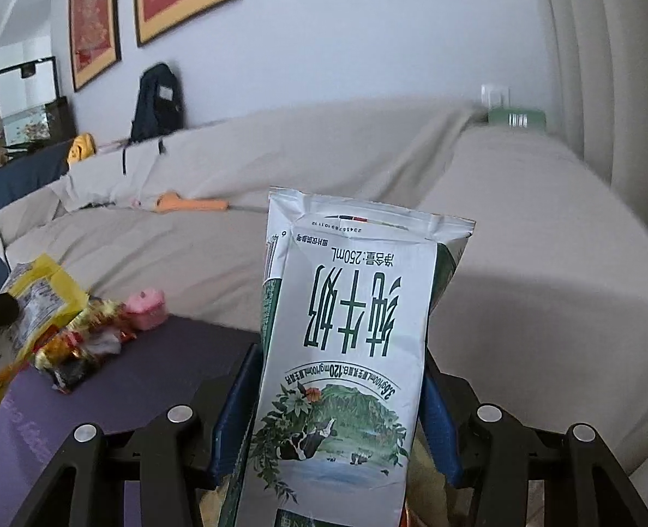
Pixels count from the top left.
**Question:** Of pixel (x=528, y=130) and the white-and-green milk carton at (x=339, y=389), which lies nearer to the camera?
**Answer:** the white-and-green milk carton at (x=339, y=389)

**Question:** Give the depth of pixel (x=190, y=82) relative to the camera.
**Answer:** about 125.7 centimetres

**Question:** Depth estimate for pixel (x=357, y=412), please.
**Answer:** about 8.8 centimetres

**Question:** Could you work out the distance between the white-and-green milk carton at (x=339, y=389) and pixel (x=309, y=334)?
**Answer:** about 1.9 centimetres

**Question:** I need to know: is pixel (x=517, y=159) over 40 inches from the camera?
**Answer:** no

